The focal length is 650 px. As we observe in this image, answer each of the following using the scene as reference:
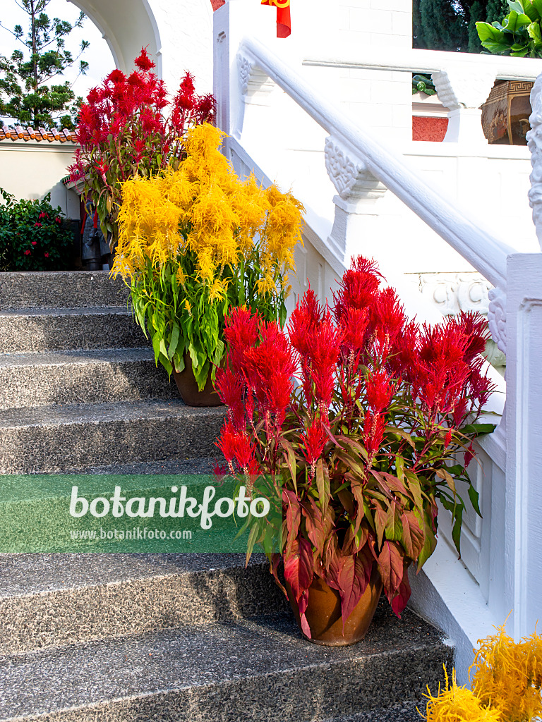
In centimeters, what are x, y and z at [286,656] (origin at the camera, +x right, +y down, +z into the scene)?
(4, 75, 166)

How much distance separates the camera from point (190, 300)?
8.02 ft

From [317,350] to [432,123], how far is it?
8.06 metres

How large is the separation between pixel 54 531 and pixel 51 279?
1.70 meters

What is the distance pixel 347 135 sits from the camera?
228 cm

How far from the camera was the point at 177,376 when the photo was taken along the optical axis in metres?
2.60

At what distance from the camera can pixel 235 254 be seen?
2.36 meters

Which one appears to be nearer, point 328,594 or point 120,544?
point 328,594

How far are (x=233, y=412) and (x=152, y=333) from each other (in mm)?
1081

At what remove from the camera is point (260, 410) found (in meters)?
1.49

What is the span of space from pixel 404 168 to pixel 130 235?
3.25 feet

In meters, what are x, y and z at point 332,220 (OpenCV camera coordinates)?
(0.25, -0.58, 2.69)

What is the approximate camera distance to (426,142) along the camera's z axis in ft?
10.3

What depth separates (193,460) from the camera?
96.6 inches

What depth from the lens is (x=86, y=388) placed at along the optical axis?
2641 mm

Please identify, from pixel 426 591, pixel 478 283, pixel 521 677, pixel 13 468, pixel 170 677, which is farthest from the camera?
pixel 478 283

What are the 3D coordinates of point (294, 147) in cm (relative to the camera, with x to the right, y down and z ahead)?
(13, -122, 373)

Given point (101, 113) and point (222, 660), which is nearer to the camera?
point (222, 660)

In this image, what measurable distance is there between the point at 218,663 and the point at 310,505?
46 cm

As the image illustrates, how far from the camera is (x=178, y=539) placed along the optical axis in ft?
6.77

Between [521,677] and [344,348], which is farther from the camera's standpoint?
[344,348]

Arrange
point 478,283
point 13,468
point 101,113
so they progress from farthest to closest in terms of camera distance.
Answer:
point 101,113
point 478,283
point 13,468

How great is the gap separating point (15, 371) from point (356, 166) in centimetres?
149
